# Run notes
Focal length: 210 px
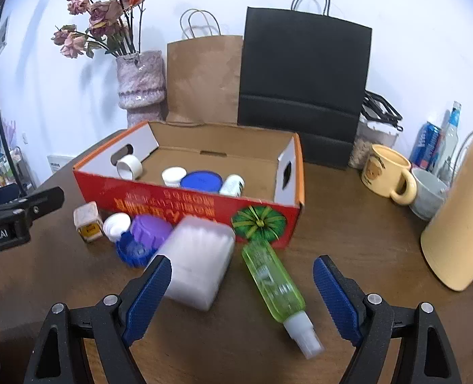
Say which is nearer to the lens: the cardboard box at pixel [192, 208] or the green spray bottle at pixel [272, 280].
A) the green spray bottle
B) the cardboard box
A
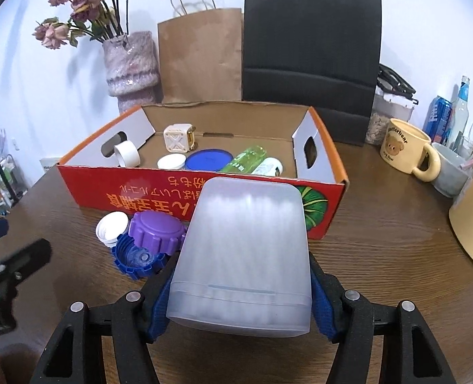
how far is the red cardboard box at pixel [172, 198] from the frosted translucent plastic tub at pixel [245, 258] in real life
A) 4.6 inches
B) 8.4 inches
A
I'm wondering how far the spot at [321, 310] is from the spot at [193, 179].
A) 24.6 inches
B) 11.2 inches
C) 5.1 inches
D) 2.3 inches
C
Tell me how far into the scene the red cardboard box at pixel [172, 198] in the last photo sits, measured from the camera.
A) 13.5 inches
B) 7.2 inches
B
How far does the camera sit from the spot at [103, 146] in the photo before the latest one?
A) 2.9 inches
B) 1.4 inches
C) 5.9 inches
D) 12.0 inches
D
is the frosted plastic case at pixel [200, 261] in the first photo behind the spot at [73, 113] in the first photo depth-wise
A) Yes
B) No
B
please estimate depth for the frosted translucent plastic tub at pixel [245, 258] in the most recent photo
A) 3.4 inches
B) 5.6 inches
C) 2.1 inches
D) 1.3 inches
A
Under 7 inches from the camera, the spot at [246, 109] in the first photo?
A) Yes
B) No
B
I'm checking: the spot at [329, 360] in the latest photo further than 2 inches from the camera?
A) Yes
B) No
A
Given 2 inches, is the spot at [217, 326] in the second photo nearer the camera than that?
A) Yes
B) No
B
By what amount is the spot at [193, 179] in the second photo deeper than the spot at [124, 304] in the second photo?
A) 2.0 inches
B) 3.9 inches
B
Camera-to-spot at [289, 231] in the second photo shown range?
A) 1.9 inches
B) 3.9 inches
B
